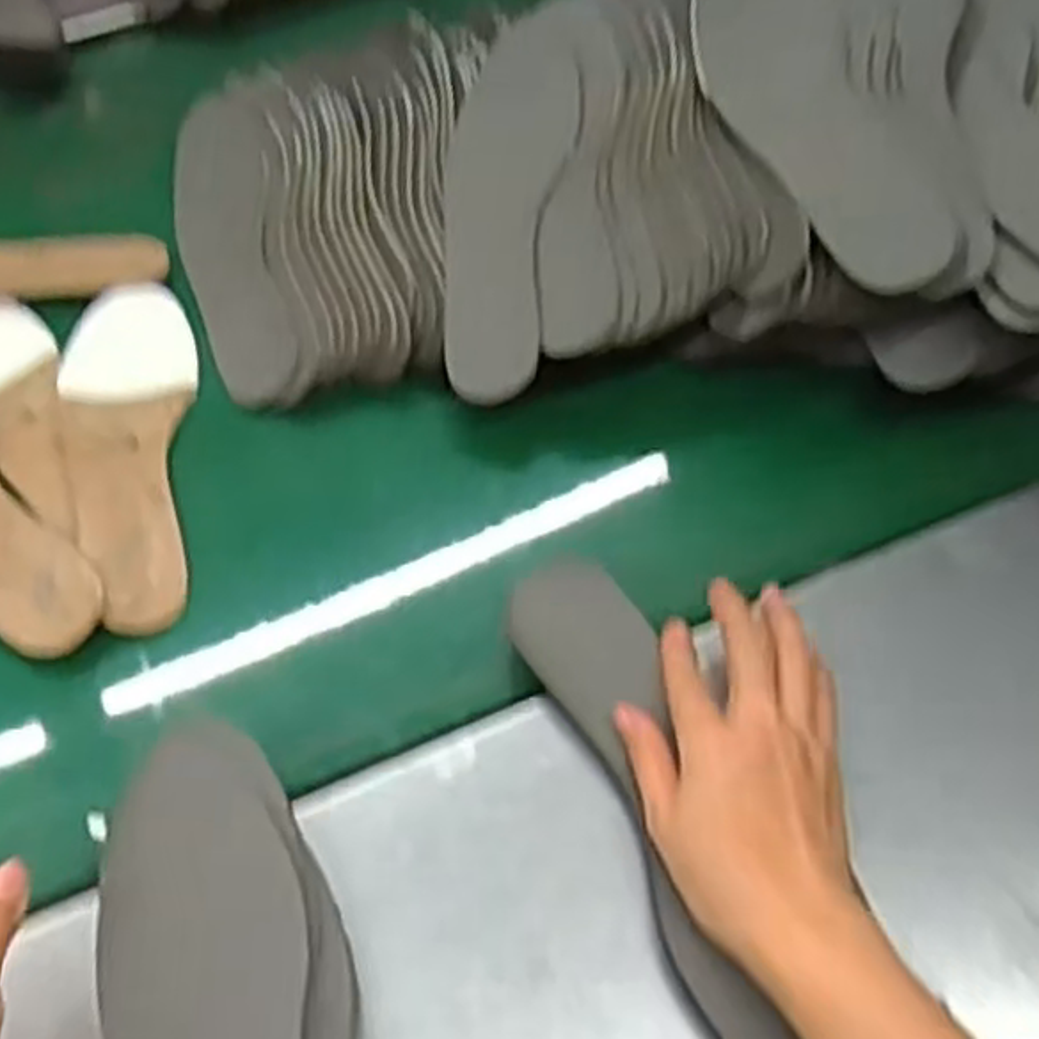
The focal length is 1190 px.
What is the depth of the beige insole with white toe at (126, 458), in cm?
70.6
